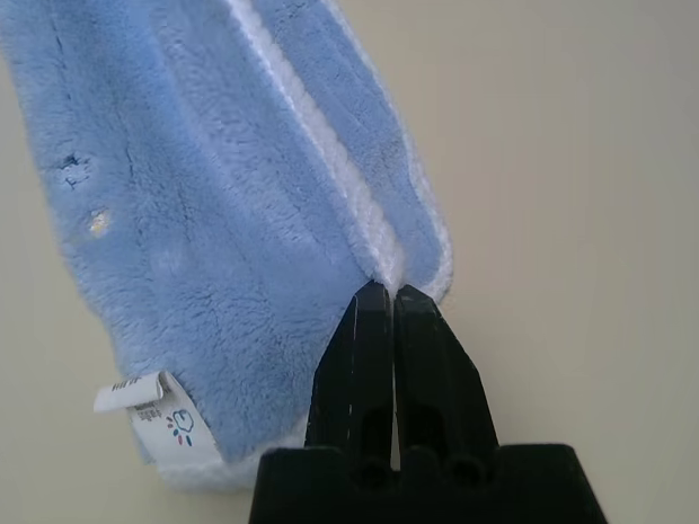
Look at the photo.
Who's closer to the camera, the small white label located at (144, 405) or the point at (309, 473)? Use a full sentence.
For the small white label located at (144, 405) versus the point at (309, 473), closer to the camera is the point at (309, 473).
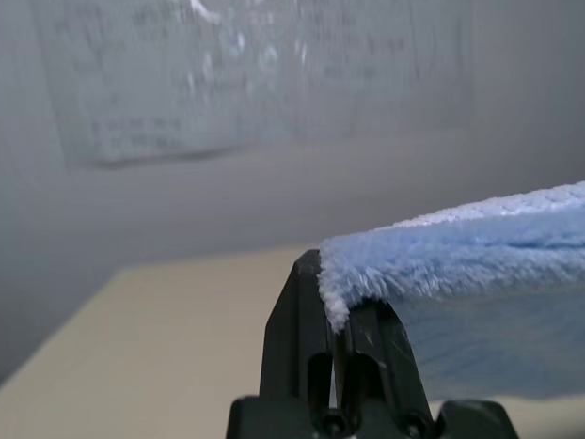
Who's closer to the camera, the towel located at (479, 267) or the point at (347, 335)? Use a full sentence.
For the towel located at (479, 267) versus the point at (347, 335), closer to the camera is the point at (347, 335).
